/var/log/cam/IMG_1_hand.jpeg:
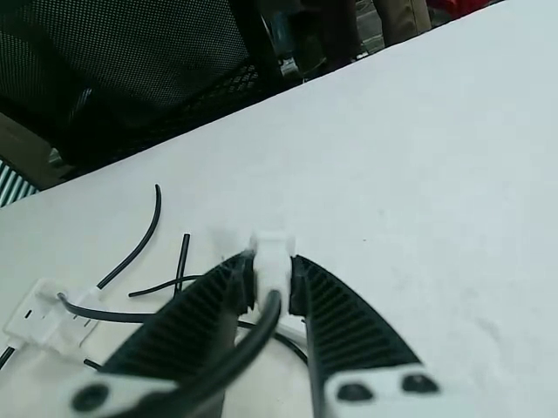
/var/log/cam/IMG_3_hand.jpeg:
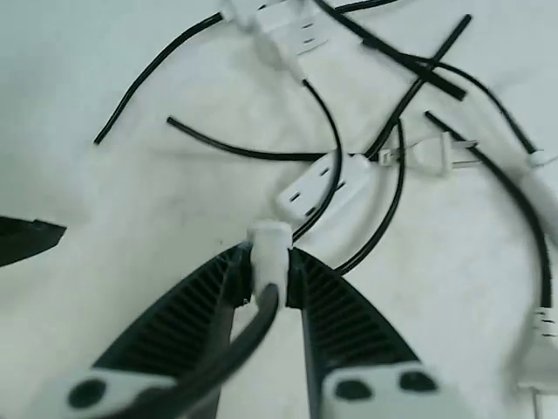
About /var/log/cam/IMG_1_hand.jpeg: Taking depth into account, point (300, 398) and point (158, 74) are 58.8 cm apart.
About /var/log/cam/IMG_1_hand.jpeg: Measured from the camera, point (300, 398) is 22.9 cm away.
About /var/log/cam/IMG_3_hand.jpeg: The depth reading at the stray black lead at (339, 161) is 21.0 cm.
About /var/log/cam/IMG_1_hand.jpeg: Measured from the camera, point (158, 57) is 63.5 cm away.
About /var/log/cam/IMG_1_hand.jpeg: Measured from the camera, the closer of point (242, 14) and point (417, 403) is point (417, 403).
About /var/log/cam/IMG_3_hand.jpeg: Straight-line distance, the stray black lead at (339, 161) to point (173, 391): 15.7 cm.
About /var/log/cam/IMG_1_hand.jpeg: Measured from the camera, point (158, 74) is 65.8 cm away.
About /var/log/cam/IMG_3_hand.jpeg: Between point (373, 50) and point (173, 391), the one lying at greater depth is point (373, 50).
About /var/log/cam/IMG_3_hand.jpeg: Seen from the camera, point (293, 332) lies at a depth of 20.0 cm.
